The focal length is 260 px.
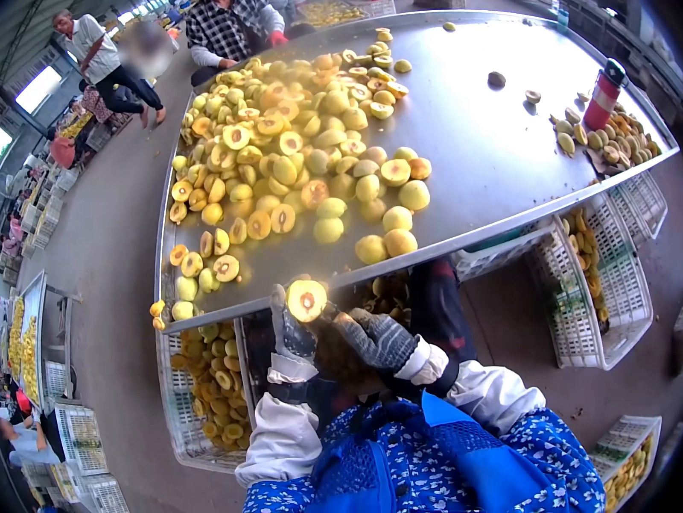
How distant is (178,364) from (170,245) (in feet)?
1.379

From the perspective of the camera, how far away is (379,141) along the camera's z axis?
620 mm

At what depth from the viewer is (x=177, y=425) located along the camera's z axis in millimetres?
594

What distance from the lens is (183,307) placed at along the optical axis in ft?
1.732

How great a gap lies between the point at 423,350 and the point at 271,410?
0.221 meters

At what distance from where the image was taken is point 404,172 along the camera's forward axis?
512 mm

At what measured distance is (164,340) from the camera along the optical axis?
2.308 feet

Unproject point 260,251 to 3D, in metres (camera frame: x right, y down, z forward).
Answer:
(-0.182, -0.011, 0.574)

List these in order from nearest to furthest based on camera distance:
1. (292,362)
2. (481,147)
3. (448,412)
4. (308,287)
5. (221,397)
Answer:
(448,412)
(292,362)
(308,287)
(481,147)
(221,397)

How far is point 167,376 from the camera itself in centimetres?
65.8

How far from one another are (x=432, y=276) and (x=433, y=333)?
10.0 cm

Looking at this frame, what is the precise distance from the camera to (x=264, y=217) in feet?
1.792

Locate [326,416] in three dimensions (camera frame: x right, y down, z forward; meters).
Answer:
(-0.024, 0.312, 0.445)

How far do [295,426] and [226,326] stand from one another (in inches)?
19.49

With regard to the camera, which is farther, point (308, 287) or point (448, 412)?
point (308, 287)

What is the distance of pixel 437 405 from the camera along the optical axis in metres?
0.268

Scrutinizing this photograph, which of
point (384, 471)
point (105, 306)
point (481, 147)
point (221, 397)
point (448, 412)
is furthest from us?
point (105, 306)

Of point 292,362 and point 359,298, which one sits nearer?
point 292,362

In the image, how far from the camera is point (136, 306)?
110.2 cm

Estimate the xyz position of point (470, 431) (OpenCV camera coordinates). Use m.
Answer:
(0.145, 0.191, 0.215)

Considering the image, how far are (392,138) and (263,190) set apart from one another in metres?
0.352

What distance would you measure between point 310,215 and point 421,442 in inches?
19.20

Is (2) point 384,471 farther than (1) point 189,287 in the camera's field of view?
No
